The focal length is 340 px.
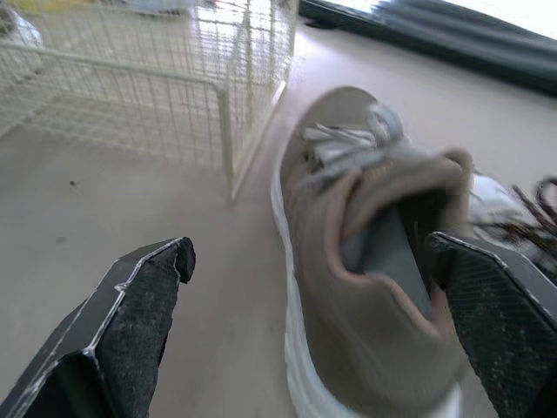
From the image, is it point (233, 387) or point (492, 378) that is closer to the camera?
point (492, 378)

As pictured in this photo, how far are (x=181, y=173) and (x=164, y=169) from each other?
0.053ft

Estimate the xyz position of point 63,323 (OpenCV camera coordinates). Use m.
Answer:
(-0.040, 0.021, 0.062)

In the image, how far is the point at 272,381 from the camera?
18.3 cm

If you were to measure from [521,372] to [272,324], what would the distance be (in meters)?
0.15

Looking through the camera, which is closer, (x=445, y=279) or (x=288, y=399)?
(x=445, y=279)

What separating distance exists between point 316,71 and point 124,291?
0.39 m

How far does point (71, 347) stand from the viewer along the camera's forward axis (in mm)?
57

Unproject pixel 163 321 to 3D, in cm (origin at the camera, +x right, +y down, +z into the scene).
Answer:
(-2.8, 2.7, 8.2)

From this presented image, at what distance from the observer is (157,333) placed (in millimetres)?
78

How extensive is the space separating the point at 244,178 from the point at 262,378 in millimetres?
160

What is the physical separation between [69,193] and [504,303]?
0.989 ft

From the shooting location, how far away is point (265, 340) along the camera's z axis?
0.655 feet

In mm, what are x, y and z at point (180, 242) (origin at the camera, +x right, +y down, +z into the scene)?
(-29, 9, 97)

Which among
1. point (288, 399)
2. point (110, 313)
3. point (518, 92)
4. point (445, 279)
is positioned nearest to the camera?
point (110, 313)

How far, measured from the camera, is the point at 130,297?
68mm

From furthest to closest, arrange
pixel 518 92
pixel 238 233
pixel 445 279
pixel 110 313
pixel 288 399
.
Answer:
pixel 518 92, pixel 238 233, pixel 288 399, pixel 445 279, pixel 110 313

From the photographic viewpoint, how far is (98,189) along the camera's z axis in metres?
0.28

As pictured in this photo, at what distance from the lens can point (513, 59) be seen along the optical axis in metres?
0.45

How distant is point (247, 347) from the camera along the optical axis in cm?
19.7

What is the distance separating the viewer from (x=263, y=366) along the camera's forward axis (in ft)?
0.62
